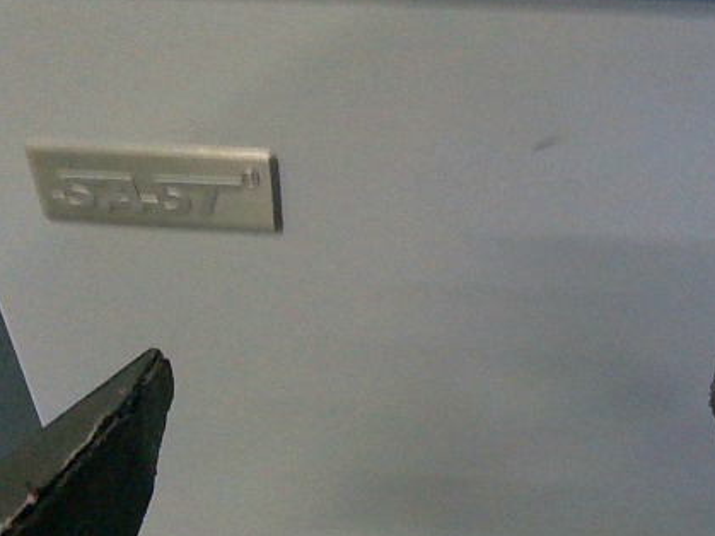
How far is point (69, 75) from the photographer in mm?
199

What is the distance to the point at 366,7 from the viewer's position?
17.6cm

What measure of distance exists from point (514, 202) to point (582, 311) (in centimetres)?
4.5

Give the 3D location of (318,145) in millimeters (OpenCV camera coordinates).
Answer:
(-12, -36, 200)

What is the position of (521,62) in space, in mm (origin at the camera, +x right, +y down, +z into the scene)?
(44, -55, 178)

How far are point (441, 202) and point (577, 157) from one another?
41 millimetres

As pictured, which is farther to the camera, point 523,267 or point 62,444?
point 523,267

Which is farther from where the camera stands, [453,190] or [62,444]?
[453,190]

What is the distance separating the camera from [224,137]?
0.20 metres

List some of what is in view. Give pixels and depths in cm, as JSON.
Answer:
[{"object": "metal nameplate", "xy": [154, 186], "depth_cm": 21.6}]

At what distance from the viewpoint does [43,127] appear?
8.25 inches

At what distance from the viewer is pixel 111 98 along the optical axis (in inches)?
7.90

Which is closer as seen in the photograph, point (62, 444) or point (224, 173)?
point (62, 444)

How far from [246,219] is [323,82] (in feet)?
0.17

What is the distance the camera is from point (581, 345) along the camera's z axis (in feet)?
0.73

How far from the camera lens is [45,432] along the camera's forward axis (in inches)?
3.17

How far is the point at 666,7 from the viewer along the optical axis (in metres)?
0.17
